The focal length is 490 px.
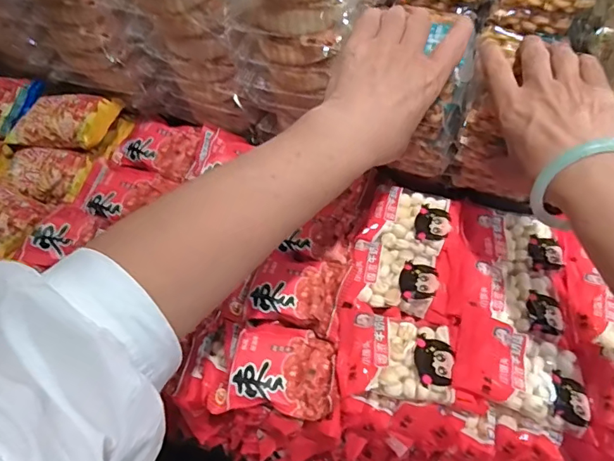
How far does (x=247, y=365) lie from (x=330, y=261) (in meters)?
0.115

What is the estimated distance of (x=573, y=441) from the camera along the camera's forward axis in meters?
0.357

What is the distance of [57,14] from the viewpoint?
0.421 m

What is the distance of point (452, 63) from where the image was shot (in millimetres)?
365

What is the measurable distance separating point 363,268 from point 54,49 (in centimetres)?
35.8

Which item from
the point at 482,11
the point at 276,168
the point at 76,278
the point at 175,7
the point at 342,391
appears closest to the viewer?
the point at 76,278

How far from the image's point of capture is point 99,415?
0.704ft

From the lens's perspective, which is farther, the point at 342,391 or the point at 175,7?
the point at 175,7

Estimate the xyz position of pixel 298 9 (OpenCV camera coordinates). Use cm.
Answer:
(-0.7, -17.1, 38.1)

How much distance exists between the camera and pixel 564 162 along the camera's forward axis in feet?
1.066

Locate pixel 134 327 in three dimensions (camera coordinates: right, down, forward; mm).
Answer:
(-87, 49, 248)

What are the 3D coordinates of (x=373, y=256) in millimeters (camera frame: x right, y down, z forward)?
(62, 24, 455)

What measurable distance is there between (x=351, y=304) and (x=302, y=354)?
68mm

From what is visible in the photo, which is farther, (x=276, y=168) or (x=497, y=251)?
(x=497, y=251)

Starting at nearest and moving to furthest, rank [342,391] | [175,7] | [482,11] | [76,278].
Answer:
1. [76,278]
2. [342,391]
3. [175,7]
4. [482,11]

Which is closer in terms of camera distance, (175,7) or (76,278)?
(76,278)

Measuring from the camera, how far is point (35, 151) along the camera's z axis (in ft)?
1.576

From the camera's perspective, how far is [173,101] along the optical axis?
20.25 inches

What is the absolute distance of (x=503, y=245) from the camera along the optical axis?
468 millimetres

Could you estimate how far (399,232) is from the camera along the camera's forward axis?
0.482 meters

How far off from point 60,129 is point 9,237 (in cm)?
11.4

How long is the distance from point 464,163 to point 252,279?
0.743 feet

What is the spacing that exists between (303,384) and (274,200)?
159mm
